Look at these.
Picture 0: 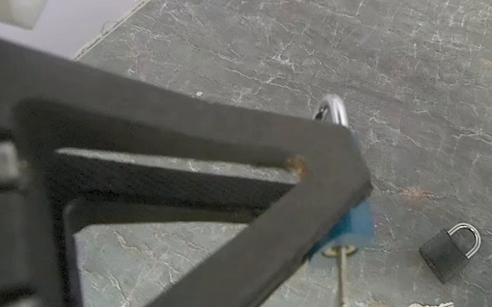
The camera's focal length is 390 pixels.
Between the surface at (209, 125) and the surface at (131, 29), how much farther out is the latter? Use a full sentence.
The depth of the surface at (131, 29) minus the depth of the surface at (209, 125) comes out to 45.7 cm.
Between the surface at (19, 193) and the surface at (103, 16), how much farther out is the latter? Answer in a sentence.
The additional distance from the camera to the surface at (103, 16), beyond the surface at (19, 193), is 50.1 cm.
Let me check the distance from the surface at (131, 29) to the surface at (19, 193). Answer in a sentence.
The real-world distance between the surface at (131, 29) and the surface at (19, 193) is approximately 51.1 cm.
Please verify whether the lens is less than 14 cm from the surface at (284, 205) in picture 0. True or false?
true
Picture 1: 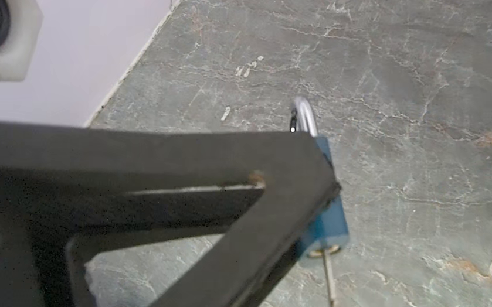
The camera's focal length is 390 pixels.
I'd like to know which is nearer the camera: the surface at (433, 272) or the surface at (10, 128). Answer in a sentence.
When the surface at (433, 272) and the surface at (10, 128) are compared by distance to the camera, the closer is the surface at (10, 128).
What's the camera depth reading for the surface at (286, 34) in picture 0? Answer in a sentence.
Seen from the camera, the surface at (286, 34) in picture 0 lies at a depth of 47.2 cm.
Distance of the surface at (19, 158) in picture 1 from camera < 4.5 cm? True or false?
false
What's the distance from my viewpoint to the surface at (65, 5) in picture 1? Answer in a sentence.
From the lens, the surface at (65, 5) in picture 1 is about 50.6 cm away.
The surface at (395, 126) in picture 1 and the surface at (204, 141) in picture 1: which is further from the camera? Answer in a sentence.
Comparing how far the surface at (395, 126) in picture 1 and the surface at (204, 141) in picture 1 are from the camera, the farther is the surface at (395, 126) in picture 1.
